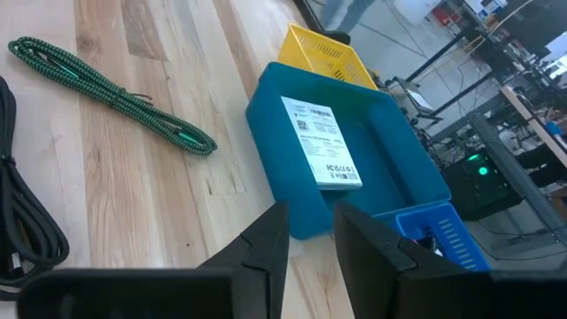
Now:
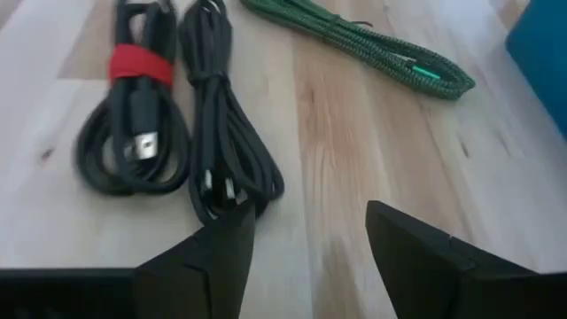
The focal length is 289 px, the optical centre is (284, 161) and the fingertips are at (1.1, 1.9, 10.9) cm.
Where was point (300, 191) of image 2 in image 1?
[85, 232]
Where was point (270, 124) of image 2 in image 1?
[58, 178]
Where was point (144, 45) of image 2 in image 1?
out of view
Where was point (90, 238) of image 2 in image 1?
out of view
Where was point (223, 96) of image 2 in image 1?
[7, 177]
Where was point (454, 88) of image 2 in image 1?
[206, 149]
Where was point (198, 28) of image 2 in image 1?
out of view
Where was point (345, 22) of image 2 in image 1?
[129, 95]
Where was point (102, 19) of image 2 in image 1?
out of view
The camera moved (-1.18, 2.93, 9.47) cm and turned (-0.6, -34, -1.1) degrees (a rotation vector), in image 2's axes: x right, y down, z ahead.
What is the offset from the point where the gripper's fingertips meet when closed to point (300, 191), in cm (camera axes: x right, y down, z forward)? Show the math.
Match in image 1: (85, 232)
Lens distortion: small
Without the rotation = (85, 232) rotated by (0.6, 34, 1.1) degrees = (280, 215)
Disparity in y = 215 − 191 = 24 px
Pixels from centre = 215 − 161 = 54 px
Depth = (focal length × move down − pixels from centre × move ahead) ÷ disparity = (289 × 2.93 − 54 × 9.47) ÷ 24 = (846.77 − 511.38) ÷ 24 = 335.39 ÷ 24 = 14.0 cm
Right of the camera = (x − centre x) × depth ÷ focal length = (300 − 284) × 14.0 ÷ 289 = 0.8 cm
Down from the camera = (y − centre y) × depth ÷ focal length = (191 − 161) × 14.0 ÷ 289 = 1.5 cm
From the fingertips = (right, down, depth) − fingertips = (0.8, 1.5, 14.0) − (1.1, 1.9, 10.9) = (-0.3, -0.4, 3.1) cm
Between the fingers? no
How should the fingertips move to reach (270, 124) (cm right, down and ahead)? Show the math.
Match in image 1: (58, 178)
Lens distortion: small
Without the rotation = (58, 178) rotated by (0.6, 34, 1.1) degrees = (264, 170)
Disparity in y = 170 − 124 = 46 px
Pixels from centre = 170 − 161 = 9 px
Depth = (focal length × move down − pixels from centre × move ahead) ÷ disparity = (289 × 2.93 − 9 × 9.47) ÷ 46 = (846.77 − 85.23) ÷ 46 = 761.54 ÷ 46 = 16.6 cm
Right of the camera = (x − centre x) × depth ÷ focal length = (270 − 284) × 16.6 ÷ 289 = -0.8 cm
Down from the camera = (y − centre y) × depth ÷ focal length = (124 − 161) × 16.6 ÷ 289 = -2.1 cm
From the fingertips = (right, down, depth) − fingertips = (-0.8, -2.1, 16.6) − (1.1, 1.9, 10.9) = (-1.9, -4.0, 5.7) cm
Between the fingers? no
